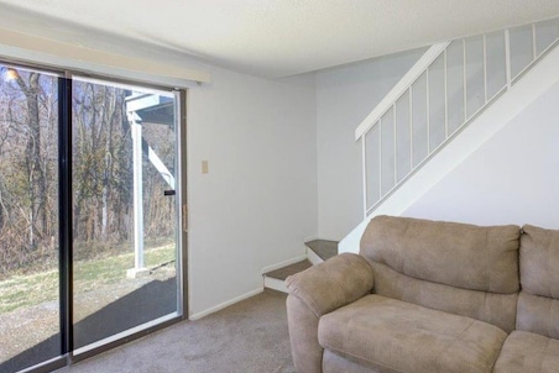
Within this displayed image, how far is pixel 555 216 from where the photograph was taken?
82.0 inches

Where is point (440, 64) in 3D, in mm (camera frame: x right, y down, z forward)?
(1673, -1262, 3393)

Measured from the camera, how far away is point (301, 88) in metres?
4.25

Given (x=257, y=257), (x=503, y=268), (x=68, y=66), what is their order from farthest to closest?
(x=257, y=257) → (x=68, y=66) → (x=503, y=268)

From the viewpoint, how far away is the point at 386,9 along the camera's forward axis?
1.98 meters

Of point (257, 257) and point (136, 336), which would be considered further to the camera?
point (257, 257)

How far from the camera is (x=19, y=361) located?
8.02ft

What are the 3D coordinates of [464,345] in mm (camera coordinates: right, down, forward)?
(877, 744, 1643)

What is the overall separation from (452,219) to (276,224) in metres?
2.02

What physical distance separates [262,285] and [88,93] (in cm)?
248

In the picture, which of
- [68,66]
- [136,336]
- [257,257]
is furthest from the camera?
[257,257]

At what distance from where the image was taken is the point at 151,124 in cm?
296

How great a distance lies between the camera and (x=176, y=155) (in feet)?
10.2

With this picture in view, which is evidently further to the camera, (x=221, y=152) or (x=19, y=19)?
(x=221, y=152)

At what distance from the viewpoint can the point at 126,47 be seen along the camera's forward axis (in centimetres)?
268

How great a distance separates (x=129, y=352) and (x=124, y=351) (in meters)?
0.05

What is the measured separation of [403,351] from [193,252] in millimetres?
2040

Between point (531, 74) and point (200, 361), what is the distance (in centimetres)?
295

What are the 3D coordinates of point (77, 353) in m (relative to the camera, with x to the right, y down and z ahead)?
(-1.39, 1.15, 2.63)

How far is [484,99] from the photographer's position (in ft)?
10.2

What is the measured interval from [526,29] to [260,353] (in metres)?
3.40

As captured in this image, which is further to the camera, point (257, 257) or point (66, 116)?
point (257, 257)

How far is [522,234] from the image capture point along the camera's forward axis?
197 centimetres
